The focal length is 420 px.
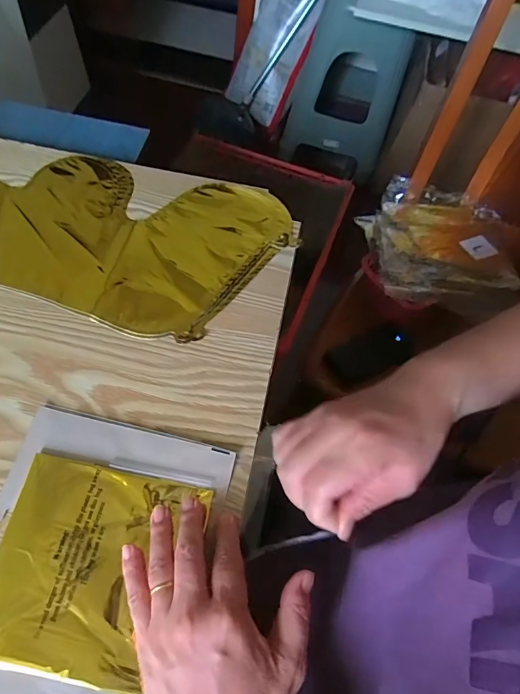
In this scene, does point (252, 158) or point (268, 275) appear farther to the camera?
point (252, 158)

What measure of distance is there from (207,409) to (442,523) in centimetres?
18.7

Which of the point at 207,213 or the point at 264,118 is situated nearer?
the point at 207,213

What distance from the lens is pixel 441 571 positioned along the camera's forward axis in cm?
22.3

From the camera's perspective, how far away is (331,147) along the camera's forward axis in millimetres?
1895

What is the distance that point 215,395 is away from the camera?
13.98 inches

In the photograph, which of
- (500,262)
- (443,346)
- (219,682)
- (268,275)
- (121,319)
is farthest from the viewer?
(500,262)

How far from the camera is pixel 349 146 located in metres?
1.889

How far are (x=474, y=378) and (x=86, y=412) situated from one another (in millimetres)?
287

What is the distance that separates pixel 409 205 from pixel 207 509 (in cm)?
79.8

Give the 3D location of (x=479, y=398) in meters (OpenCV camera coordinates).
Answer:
(0.142, 0.038, 0.297)

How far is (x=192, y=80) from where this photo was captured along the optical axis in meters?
2.200

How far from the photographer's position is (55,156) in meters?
0.493

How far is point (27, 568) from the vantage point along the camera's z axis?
0.253m

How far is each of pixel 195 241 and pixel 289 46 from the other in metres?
1.620

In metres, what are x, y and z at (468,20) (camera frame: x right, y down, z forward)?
(0.580, -0.921, 1.456)

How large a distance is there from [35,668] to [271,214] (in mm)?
449

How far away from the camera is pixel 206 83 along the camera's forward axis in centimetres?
224.6

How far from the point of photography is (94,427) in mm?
319

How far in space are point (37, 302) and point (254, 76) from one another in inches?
78.67

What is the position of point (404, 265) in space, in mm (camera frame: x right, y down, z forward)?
(250, -136, 828)

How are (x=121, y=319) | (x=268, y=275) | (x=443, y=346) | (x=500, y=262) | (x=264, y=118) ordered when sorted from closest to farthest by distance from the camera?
(x=443, y=346)
(x=121, y=319)
(x=268, y=275)
(x=500, y=262)
(x=264, y=118)

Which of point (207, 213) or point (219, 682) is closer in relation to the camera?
point (219, 682)
